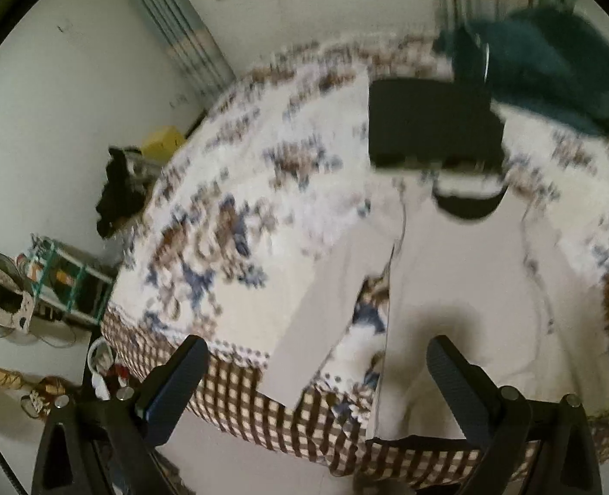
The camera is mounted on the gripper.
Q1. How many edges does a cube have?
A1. Twelve edges

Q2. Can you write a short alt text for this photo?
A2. A pale long-sleeved shirt laid out on a bed with a floral cover, seen from above between black gripper fingers.

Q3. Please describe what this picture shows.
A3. A robot gripper's black fingers hang over a bed with a flower-patterned cover, where a pale shirt is spread out near a dark rectangular item and a dark teal cloth, with assorted things on the floor to the left.

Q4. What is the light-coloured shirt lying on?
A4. The shirt is lying on a bed covered with a floral sheet that has a brown checked border.

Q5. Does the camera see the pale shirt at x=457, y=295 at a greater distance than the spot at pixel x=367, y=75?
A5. No.

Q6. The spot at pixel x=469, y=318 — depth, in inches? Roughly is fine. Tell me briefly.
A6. About 14 in.

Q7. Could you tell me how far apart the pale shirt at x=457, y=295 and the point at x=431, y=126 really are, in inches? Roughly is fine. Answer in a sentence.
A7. It's about 13 in.

